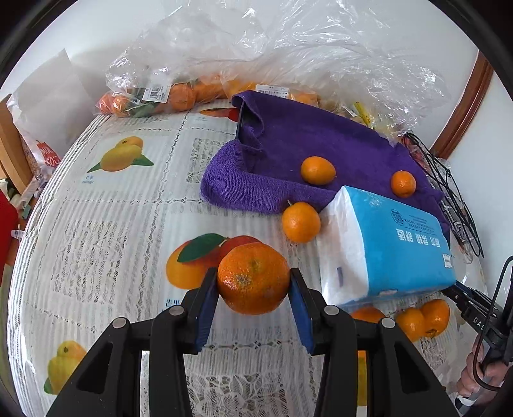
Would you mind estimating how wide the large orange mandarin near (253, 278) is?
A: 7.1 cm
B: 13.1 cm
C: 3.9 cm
C
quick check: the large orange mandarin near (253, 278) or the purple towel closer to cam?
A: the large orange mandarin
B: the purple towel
A
